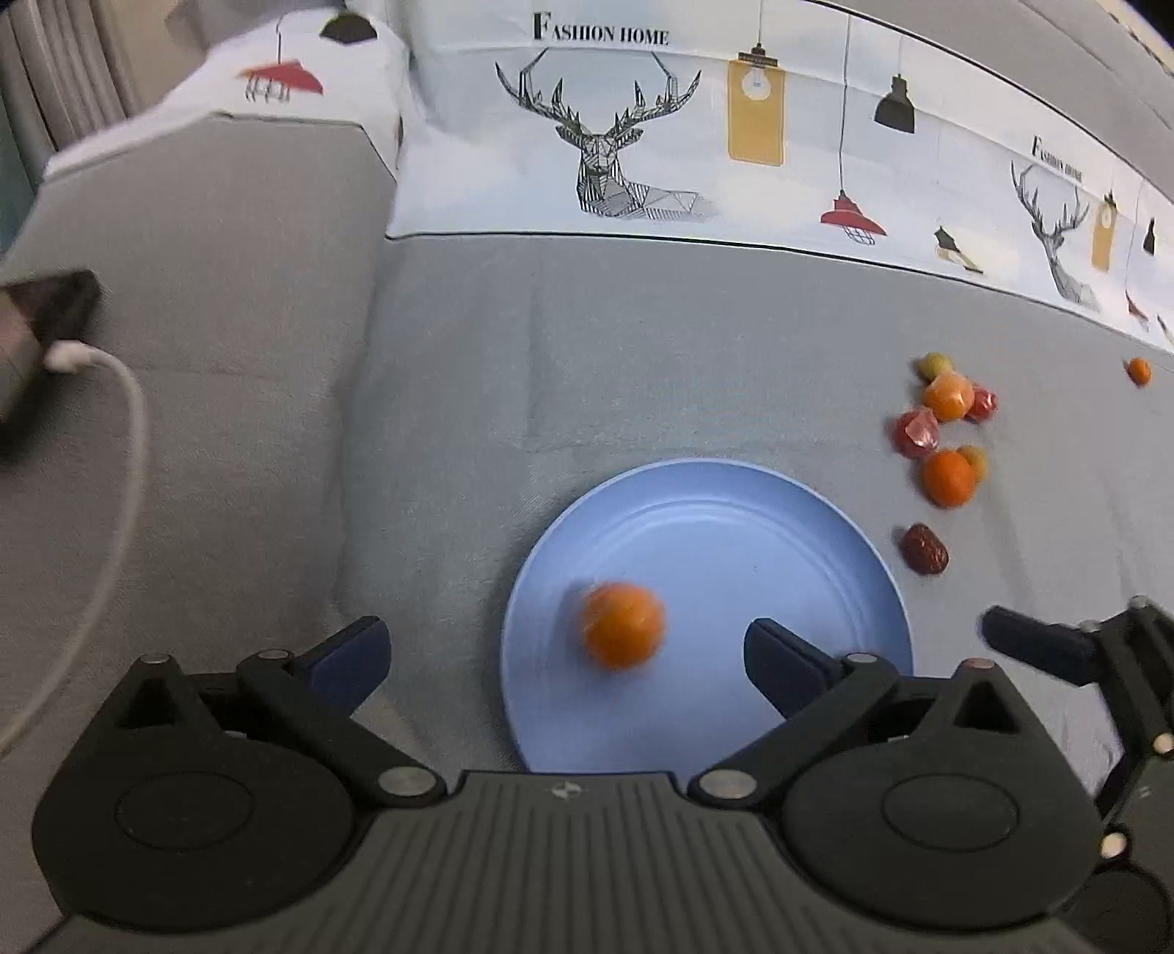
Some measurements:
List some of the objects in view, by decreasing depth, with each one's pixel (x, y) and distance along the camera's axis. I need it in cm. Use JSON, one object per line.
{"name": "red wrapped candy", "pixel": [985, 404], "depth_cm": 32.4}
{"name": "orange fruit", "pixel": [950, 395], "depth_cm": 32.0}
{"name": "red wrapped candy", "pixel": [916, 435], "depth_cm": 30.9}
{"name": "orange fruit", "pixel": [976, 456], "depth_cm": 30.0}
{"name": "orange fruit", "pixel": [948, 478], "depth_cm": 29.1}
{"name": "dried red date", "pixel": [921, 549], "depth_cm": 27.1}
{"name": "blue plate", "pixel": [725, 545], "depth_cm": 27.1}
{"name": "orange fruit", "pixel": [623, 623], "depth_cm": 22.1}

